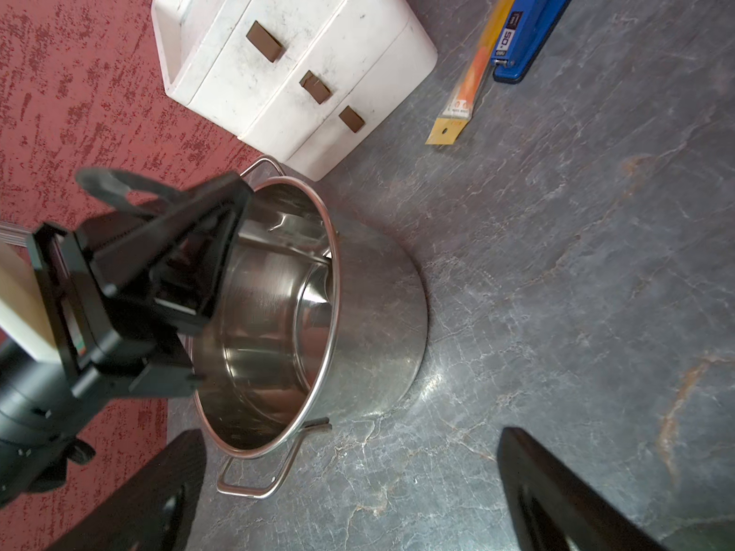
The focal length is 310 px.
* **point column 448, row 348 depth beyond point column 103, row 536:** 12 inches.
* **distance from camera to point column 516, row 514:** 4 inches.
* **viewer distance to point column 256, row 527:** 19 inches.
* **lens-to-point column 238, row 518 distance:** 20 inches.
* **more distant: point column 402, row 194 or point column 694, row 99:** Point column 402, row 194.
